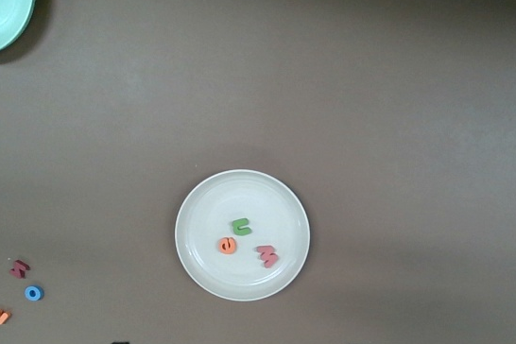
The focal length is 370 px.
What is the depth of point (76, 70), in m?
0.532
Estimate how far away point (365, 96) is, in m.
0.522
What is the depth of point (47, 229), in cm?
57.5
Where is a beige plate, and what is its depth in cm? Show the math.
Position in the image: (235, 275)
Endpoints: (175, 235), (310, 235)
Size in pixels = 310 − 175 = 135 px
Physical size ≈ 20.0 cm
Distance = focal length × physical size ÷ size in pixels = 370 × 20.0 ÷ 135 = 54.8 cm
